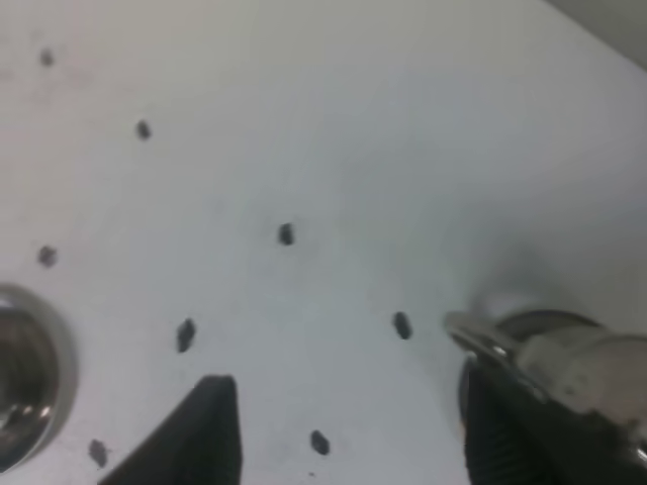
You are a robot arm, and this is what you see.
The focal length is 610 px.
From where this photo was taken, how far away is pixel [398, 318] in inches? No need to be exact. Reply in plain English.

The camera is separated from pixel [398, 318] by 12 inches.

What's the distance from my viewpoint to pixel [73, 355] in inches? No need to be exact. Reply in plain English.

The z-distance from the camera to pixel [73, 355] is 12 inches.

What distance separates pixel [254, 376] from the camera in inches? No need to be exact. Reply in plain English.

Pixel [254, 376] appears at a camera distance of 12 inches.

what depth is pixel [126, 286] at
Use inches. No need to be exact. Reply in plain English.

Pixel [126, 286] is at a depth of 12 inches.

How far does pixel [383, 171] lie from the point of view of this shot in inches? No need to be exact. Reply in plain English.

Pixel [383, 171] lies at roughly 13 inches from the camera.

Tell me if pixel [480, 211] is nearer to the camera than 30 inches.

Yes

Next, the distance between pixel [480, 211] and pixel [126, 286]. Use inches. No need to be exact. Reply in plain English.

distance from pixel [480, 211] to pixel [126, 286] is roughly 7 inches

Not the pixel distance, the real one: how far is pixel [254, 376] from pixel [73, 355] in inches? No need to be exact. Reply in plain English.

The distance of pixel [254, 376] from pixel [73, 355] is about 4 inches.

